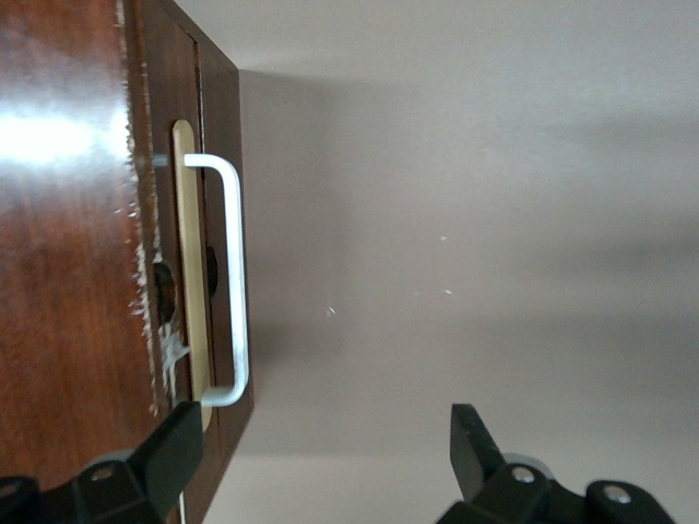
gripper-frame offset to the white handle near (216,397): 82mm left; 37mm down; 119mm forward
